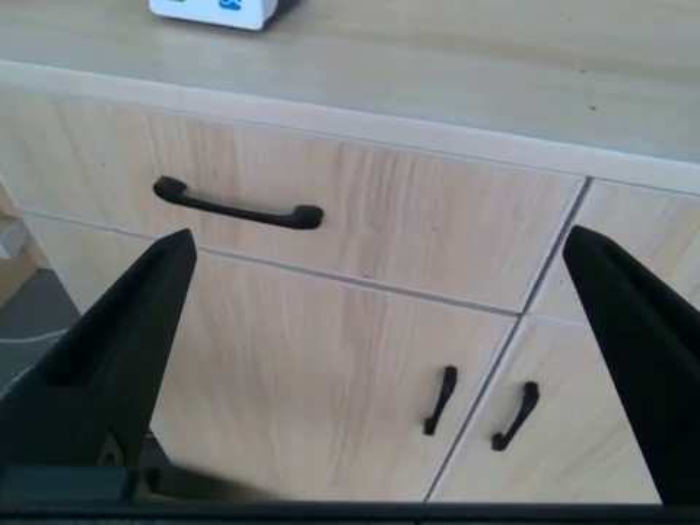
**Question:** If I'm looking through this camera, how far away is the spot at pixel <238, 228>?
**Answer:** I'd estimate 38.3 centimeters.

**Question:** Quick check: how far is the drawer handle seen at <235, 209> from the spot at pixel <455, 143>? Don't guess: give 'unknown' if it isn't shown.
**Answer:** The distance is about 16.3 centimeters.

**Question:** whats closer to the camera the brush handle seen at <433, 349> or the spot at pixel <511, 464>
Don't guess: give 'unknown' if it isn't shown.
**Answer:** unknown

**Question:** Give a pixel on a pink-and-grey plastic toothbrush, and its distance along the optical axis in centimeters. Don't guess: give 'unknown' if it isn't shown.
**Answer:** unknown

